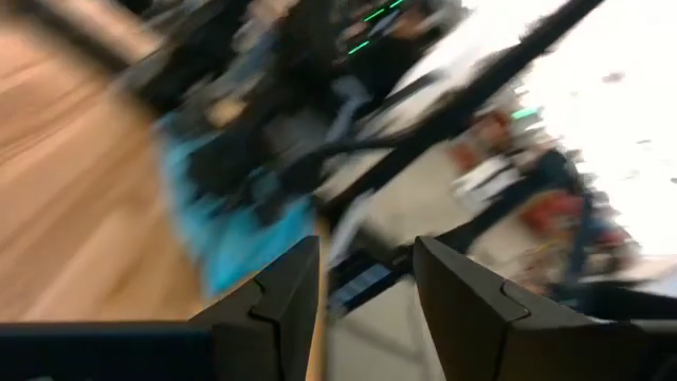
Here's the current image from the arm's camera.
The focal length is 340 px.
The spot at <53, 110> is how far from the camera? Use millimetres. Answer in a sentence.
The spot at <53, 110> lies at roughly 403 mm from the camera.
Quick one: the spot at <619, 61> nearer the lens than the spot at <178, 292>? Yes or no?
No
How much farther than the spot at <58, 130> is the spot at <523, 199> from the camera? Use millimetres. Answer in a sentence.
The spot at <523, 199> is farther from the camera than the spot at <58, 130> by 311 mm.
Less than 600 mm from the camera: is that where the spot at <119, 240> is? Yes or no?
Yes
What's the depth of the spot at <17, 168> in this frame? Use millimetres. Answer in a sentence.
The distance between the lens and the spot at <17, 168> is 337 mm.
